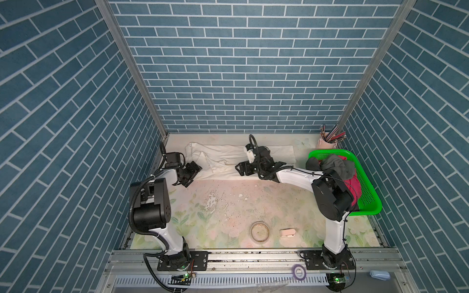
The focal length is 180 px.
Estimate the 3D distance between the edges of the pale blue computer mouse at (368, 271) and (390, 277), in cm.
7.0
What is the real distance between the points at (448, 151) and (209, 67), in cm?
99.9
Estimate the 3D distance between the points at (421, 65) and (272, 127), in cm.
75.2
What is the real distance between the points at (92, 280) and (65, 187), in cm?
39.2
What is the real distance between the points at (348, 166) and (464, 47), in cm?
57.6
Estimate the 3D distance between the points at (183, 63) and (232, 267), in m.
0.97
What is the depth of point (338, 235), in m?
0.59
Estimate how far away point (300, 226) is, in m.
0.86
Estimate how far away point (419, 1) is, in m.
0.70
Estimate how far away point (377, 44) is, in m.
0.84
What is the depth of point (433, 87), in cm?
63.2
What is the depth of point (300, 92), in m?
1.03
